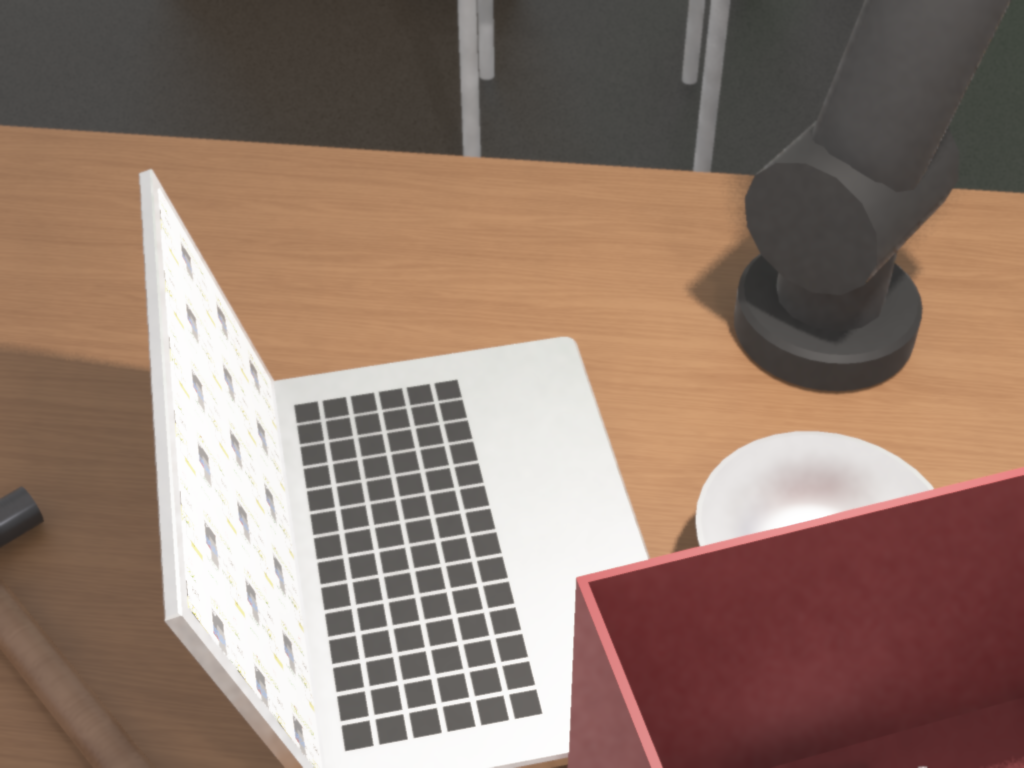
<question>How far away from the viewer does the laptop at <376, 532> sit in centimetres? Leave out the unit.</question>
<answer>90.6</answer>
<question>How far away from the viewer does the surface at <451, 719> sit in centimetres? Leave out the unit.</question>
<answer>81.6</answer>
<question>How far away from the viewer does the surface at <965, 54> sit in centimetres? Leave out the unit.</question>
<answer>81.8</answer>
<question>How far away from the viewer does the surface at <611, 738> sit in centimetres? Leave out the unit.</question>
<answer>62.6</answer>
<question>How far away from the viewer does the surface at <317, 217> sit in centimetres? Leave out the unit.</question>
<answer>113.3</answer>
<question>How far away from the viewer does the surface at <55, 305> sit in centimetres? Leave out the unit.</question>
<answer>106.7</answer>
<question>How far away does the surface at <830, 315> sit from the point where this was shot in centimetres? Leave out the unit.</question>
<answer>98.5</answer>
